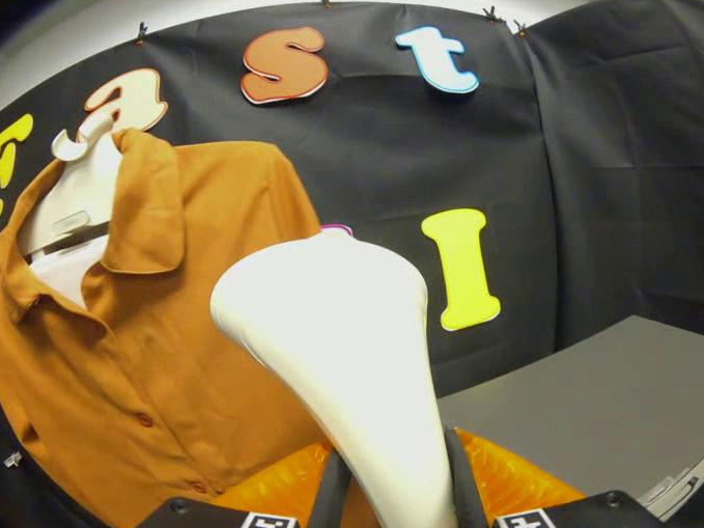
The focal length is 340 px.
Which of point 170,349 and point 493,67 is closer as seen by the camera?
point 170,349

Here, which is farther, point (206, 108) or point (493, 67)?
point (493, 67)

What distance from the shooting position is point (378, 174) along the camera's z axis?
73.0 cm

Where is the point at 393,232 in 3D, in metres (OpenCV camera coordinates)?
(0.090, -0.080, 0.747)

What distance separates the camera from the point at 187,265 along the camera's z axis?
0.812 ft

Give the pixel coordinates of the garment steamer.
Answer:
[349,362]

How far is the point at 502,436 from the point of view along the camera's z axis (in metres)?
0.286

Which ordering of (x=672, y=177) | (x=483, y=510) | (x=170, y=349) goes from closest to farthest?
(x=483, y=510) < (x=170, y=349) < (x=672, y=177)

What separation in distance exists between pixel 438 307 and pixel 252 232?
0.612 meters

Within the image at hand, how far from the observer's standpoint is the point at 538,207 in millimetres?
836

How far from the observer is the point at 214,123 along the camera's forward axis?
2.100ft

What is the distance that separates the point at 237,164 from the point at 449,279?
62.9 centimetres

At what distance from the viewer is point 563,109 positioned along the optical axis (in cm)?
76.4

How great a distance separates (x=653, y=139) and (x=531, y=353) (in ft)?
2.653

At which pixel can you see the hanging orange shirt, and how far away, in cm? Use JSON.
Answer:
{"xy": [163, 352], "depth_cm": 23.8}

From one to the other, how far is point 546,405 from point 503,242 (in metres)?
0.587

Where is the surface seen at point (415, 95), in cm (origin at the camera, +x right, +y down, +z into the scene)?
(13.7, -47.8, 73.2)

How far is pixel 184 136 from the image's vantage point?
24.61 inches

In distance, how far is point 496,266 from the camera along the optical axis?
2.678ft
